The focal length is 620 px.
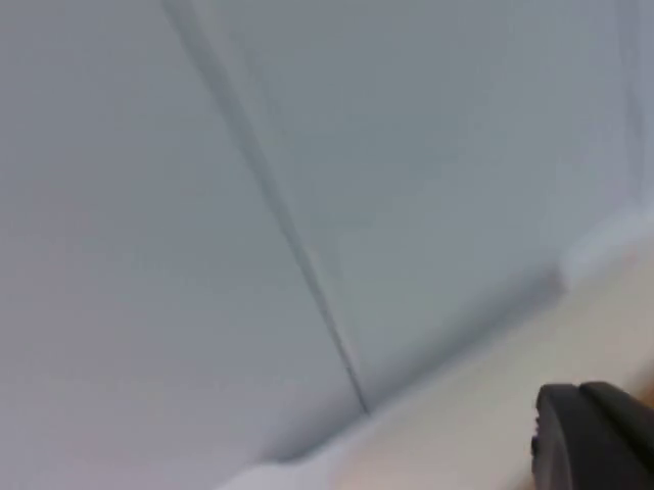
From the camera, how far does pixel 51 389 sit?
502 millimetres

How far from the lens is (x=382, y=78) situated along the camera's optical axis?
505mm

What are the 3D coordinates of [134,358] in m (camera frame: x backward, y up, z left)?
(-0.524, -0.086, 0.163)

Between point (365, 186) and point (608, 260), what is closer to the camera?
point (365, 186)

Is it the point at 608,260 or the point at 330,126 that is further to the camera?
the point at 608,260

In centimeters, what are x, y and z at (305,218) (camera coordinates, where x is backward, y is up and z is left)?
(-53.7, 3.2, 2.2)

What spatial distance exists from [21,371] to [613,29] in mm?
602

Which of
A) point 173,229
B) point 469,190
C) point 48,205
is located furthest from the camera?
point 469,190

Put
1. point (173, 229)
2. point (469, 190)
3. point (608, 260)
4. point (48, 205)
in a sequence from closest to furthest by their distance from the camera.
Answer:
point (48, 205), point (173, 229), point (469, 190), point (608, 260)

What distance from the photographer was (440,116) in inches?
21.71

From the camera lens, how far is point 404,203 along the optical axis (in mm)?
578

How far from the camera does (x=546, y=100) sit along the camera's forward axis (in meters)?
0.604

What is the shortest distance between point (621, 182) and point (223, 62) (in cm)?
49.9

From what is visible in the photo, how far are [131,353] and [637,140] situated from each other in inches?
22.62

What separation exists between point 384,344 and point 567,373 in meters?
0.180

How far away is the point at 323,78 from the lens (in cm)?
48.3

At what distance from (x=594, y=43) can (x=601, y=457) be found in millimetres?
579

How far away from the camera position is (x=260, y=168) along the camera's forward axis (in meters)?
0.496

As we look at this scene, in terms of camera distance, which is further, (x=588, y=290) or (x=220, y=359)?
(x=588, y=290)

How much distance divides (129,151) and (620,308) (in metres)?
0.498

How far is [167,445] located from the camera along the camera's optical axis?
23.11 inches

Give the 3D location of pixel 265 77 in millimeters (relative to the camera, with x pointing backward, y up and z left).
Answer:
(-462, 132, 48)

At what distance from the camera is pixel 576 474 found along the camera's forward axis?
12.2 centimetres
